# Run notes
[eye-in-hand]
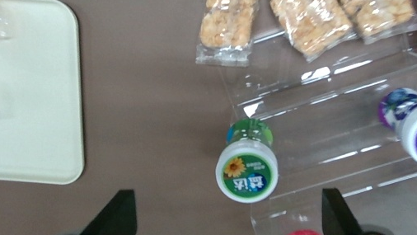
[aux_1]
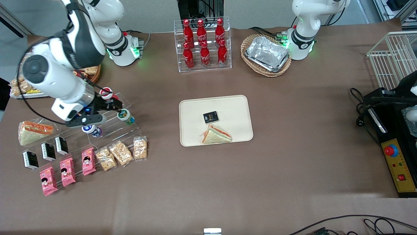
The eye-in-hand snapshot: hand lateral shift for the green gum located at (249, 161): Right by 0.7 centimetres.
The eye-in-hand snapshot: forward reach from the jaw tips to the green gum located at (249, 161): 11.8 centimetres.
